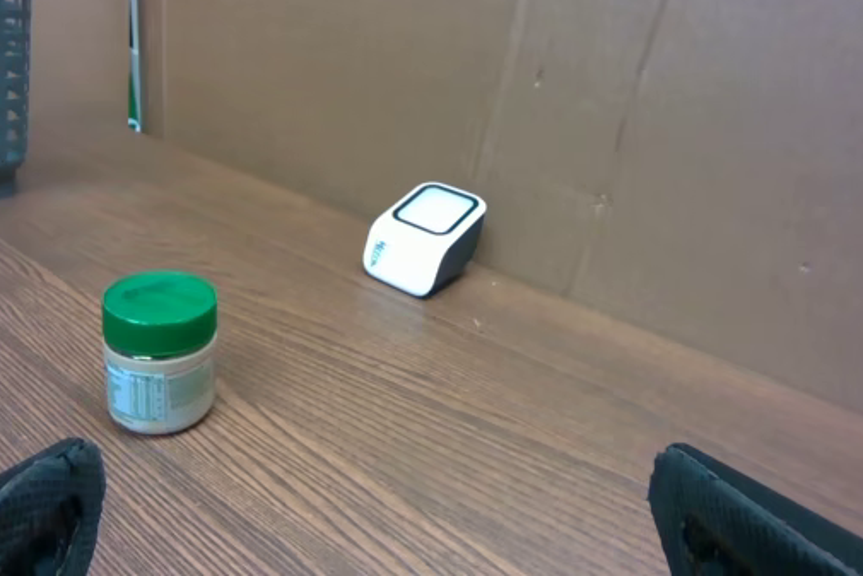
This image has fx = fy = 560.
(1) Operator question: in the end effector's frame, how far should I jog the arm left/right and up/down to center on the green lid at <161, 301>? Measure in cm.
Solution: left: 13.8 centimeters; down: 8.5 centimeters
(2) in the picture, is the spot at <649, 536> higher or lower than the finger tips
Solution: lower
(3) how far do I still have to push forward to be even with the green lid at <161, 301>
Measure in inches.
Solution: around 8.6 inches
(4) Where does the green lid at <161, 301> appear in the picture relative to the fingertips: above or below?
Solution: above
